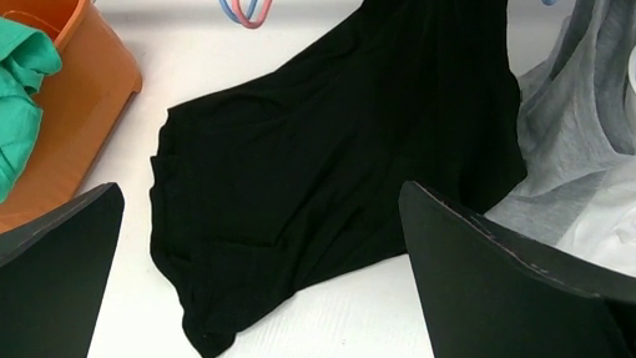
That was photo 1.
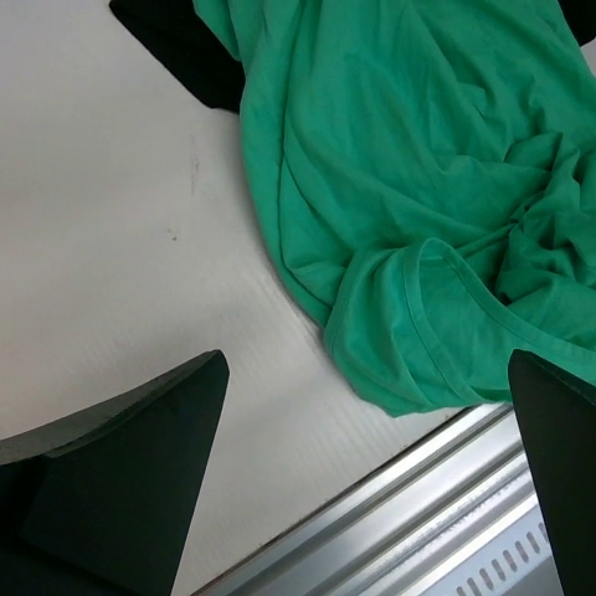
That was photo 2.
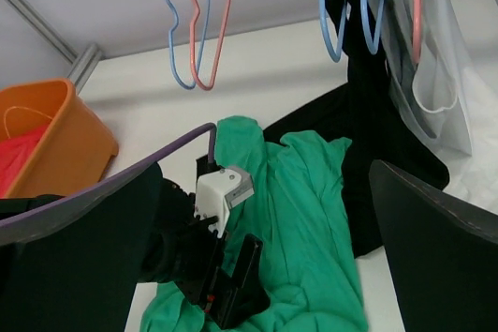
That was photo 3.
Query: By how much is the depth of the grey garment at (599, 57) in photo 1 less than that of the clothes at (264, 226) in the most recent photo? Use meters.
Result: 0.233
